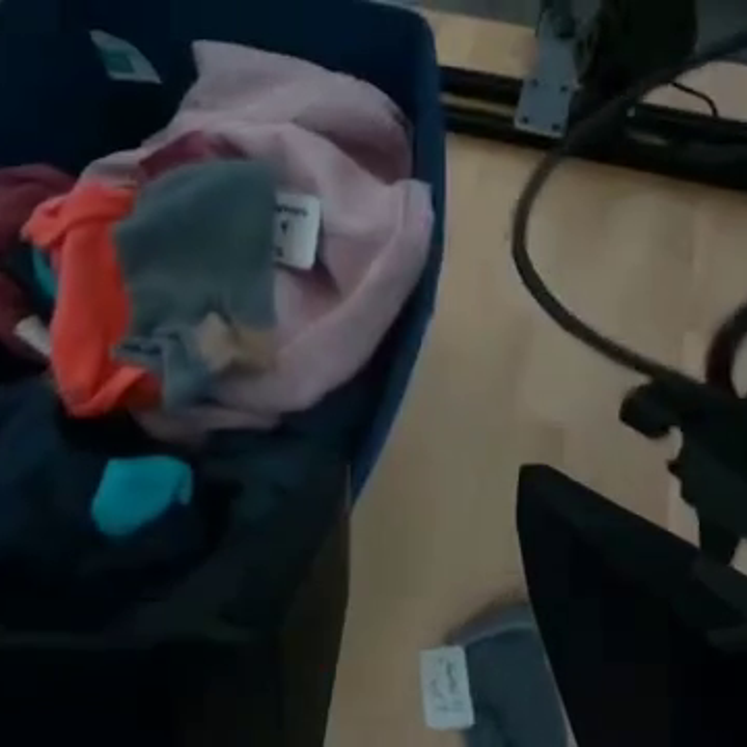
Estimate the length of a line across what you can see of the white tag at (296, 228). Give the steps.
True size ≈ 3.7 cm
Endpoints: (293, 266), (300, 193)
Apparent size = √((300 - 293)² + (266 - 193)²) = 73 px
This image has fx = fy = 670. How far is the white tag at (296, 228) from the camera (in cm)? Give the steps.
Depth = focal length · true size / apparent size = 670 · 3.7 / 73 = 34.0 cm
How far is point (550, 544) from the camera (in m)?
0.09
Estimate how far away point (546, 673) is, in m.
0.45
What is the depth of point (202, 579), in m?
0.07
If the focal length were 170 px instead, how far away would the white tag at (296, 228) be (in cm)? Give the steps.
Depth = focal length · true size / apparent size = 170 · 3.7 / 73 = 8.6 cm
